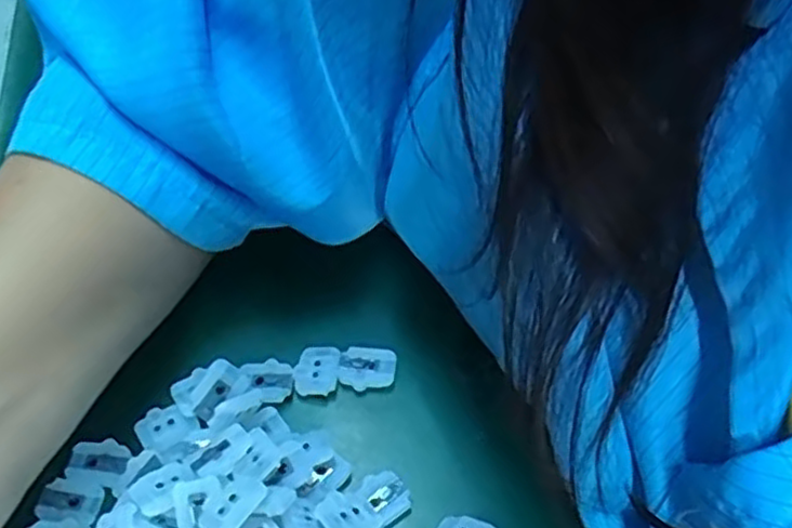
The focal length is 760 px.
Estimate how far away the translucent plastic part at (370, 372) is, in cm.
29.4
